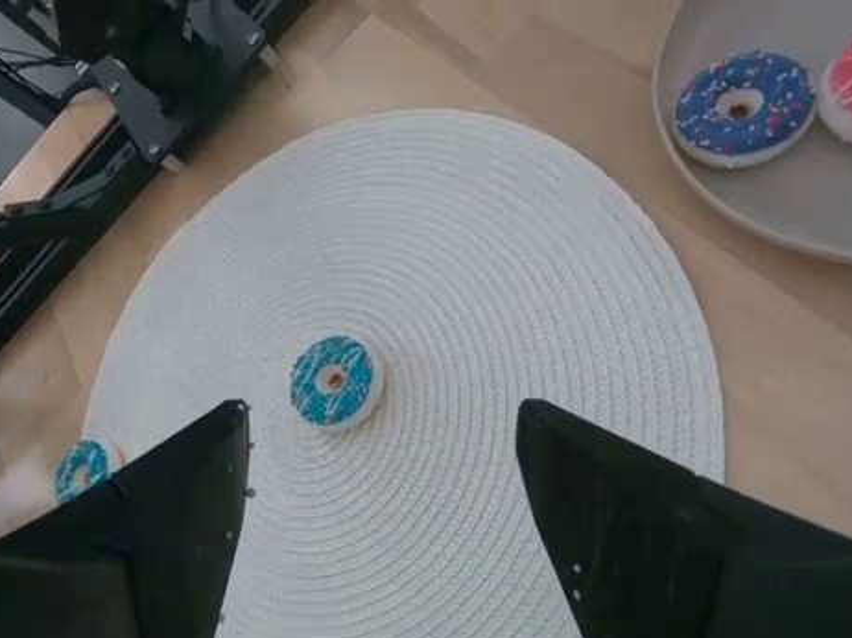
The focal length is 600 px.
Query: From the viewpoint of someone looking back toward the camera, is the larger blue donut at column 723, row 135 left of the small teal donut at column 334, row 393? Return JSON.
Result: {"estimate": "yes"}
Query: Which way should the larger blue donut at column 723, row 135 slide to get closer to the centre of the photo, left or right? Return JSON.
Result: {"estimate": "left"}
